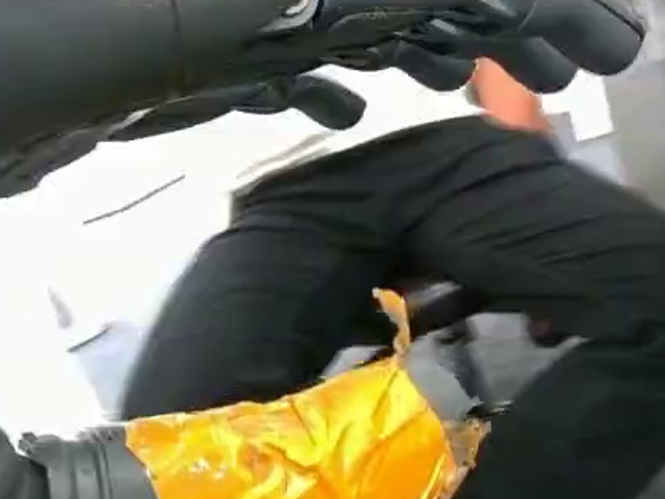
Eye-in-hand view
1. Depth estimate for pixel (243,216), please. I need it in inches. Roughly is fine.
around 31 in
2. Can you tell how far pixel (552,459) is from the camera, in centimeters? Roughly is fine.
around 63 cm
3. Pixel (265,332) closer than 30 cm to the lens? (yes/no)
no
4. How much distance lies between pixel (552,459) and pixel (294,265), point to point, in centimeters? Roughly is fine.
around 33 cm
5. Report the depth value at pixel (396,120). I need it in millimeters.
around 784 mm
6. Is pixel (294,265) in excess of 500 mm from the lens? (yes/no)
yes
